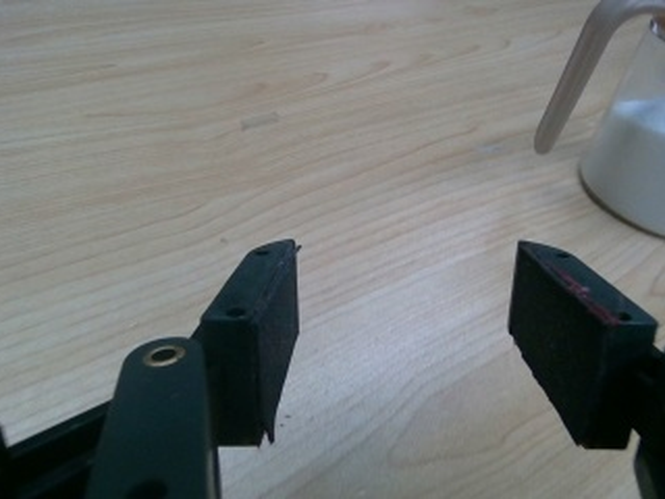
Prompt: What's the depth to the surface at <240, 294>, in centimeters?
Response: 7.9 centimeters

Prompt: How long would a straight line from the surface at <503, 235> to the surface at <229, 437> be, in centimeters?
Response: 15.4 centimeters

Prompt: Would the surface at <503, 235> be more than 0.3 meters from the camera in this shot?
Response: No

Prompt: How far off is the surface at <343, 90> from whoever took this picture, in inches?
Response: 11.0 inches

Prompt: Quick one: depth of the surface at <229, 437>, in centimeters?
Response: 7.6 centimeters

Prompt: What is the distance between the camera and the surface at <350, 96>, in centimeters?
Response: 27.4 centimeters

